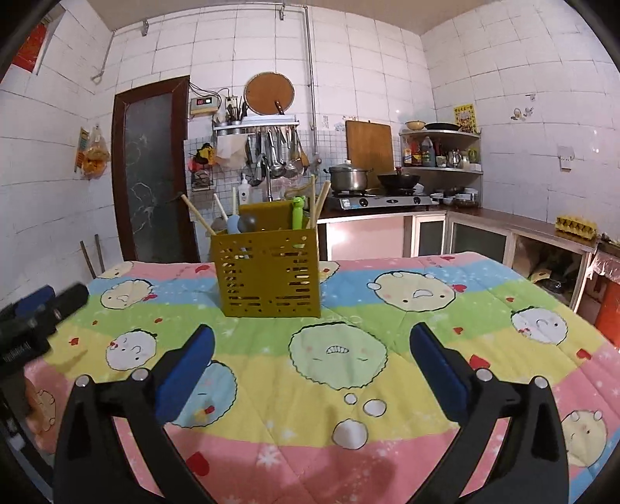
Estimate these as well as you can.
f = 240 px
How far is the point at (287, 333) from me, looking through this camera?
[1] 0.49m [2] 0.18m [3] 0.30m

3

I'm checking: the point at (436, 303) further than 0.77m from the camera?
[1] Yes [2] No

2

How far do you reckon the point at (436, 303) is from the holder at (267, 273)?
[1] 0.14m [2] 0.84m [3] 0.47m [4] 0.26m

4

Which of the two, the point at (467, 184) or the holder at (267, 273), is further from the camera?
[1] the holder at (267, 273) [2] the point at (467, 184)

2

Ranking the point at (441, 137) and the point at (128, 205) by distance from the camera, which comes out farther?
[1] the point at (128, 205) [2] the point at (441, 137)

2

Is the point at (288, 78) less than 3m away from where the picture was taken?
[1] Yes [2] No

1

